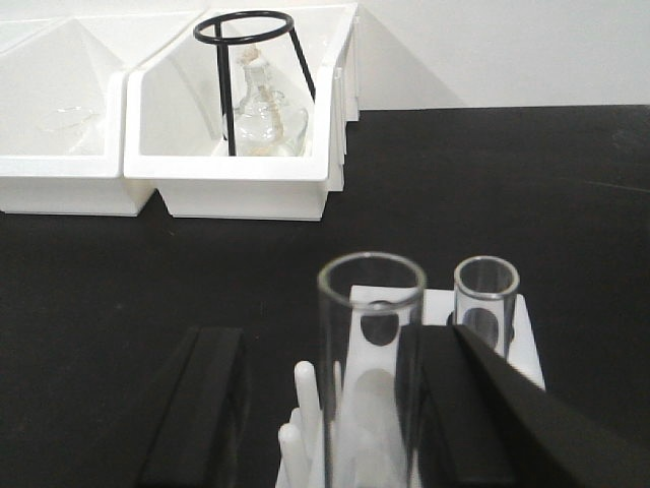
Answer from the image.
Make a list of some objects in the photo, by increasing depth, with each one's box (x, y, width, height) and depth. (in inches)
- black metal ring stand: [193, 10, 122, 146], 15.0 in
- white plastic bin: [125, 4, 234, 216], 16.8 in
- clear glass flask: [234, 45, 75, 112], 17.3 in
- white plastic bin: [0, 12, 200, 204], 20.4 in

